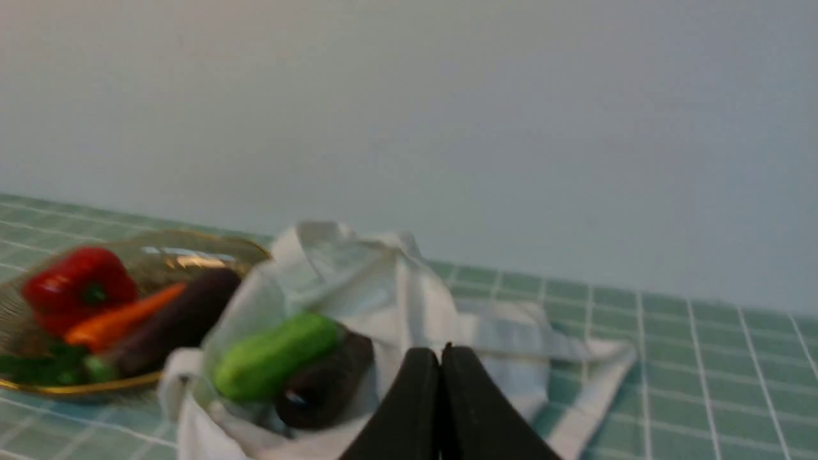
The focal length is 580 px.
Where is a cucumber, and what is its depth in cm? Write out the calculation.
Position in the image: (268, 356)
Opposite edges: (222, 394), (323, 316)
Apparent size = √((323 - 222)² + (394 - 316)²) = 128 px
Actual size ≈ 8.4 cm
Depth = focal length × actual size / apparent size = 580 × 8.4 / 128 = 38.1 cm
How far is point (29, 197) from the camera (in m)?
0.68
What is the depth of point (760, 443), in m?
0.40
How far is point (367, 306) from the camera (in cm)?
42.9
